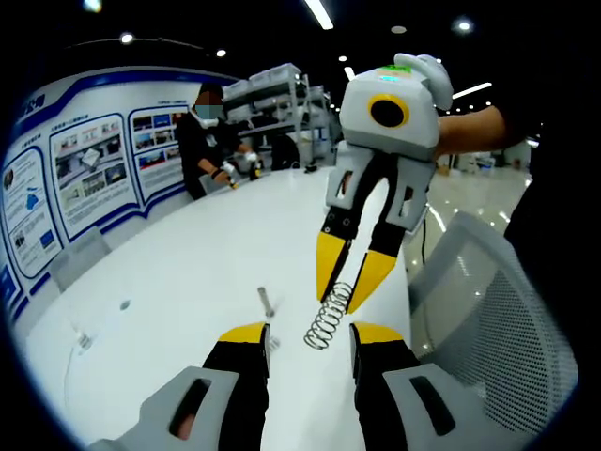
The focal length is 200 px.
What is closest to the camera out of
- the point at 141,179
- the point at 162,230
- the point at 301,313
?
the point at 301,313

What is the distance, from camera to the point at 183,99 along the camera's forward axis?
72.97 inches

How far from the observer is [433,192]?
3.074 metres

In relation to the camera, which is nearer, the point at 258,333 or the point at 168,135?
the point at 258,333

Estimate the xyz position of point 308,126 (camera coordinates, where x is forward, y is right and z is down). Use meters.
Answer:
(2.639, 0.027, -1.524)

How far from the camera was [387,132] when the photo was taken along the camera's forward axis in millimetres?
121

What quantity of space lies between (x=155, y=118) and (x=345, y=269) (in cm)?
259.3

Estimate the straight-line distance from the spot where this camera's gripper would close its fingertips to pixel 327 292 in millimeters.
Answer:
26

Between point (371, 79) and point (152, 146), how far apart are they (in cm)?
252.5

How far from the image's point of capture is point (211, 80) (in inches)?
86.59

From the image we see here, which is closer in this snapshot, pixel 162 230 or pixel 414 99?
pixel 414 99

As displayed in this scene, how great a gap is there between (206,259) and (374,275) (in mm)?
485

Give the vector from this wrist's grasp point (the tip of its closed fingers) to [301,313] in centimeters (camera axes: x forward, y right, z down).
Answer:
(18.9, -1.1, 7.6)

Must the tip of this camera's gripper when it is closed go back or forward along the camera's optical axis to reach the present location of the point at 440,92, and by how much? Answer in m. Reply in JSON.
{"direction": "back", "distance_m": 0.026}

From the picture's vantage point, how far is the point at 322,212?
0.684 metres

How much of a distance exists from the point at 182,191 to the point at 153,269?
2137mm

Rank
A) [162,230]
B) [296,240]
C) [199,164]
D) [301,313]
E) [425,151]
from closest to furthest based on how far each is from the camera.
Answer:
[425,151], [301,313], [296,240], [162,230], [199,164]

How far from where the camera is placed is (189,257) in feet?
1.659

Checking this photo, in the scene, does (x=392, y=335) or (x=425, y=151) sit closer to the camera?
(x=392, y=335)

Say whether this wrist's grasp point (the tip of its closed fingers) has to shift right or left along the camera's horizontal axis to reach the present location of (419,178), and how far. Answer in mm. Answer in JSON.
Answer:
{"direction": "right", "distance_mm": 83}

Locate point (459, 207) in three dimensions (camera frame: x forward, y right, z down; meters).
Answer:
(2.400, 2.363, -0.360)

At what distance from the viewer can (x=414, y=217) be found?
0.126 meters

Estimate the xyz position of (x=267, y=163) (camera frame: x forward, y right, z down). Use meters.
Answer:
(2.511, -0.525, -0.898)

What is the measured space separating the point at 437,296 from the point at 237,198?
1.022 m

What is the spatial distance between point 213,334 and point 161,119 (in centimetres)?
258.3

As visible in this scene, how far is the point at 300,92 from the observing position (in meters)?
2.321

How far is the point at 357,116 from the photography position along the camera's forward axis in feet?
0.396
